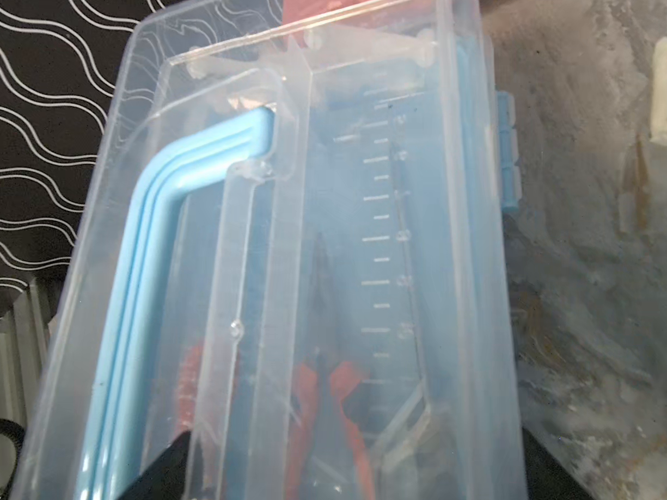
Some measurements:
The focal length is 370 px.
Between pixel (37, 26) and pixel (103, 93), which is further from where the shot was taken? Pixel (103, 93).
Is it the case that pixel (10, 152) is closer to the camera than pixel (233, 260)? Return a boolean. False
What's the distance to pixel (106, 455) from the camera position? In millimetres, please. ~108 mm.
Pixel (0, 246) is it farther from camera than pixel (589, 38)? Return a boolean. True
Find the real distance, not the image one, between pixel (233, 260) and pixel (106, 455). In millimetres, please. ~62 mm.
